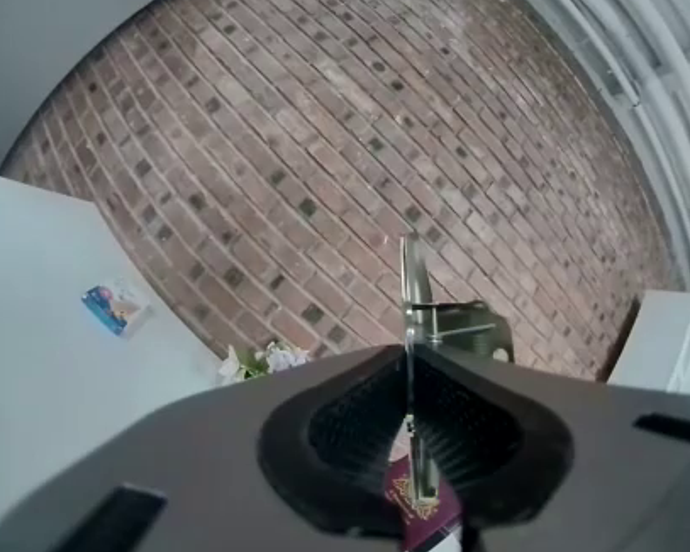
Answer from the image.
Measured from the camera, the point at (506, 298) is 68.1 cm away.
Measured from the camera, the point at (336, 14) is 51.6 cm away.
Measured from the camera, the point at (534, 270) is 68.1 cm away.
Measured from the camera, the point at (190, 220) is 57.7 cm away.
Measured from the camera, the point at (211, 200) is 57.5 cm away.
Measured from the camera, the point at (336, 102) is 56.2 cm away.
